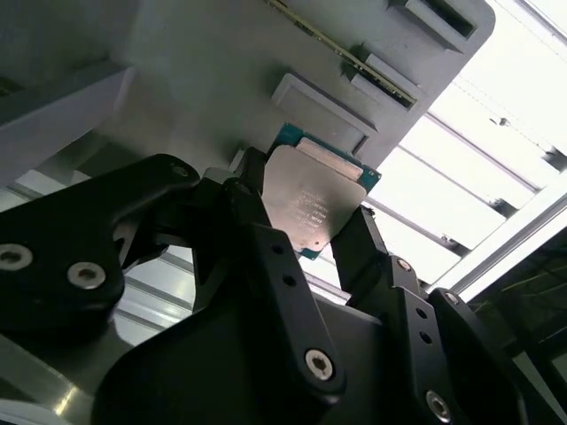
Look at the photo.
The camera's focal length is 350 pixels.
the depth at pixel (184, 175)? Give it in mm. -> 105 millimeters
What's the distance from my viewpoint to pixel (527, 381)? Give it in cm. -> 8.8 centimeters
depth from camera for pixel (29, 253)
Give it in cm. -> 6.0 centimeters
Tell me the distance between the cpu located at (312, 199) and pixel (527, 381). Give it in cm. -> 8.8 centimeters
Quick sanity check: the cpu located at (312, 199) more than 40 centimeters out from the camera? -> nope
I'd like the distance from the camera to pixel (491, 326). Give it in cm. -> 143.7 centimeters
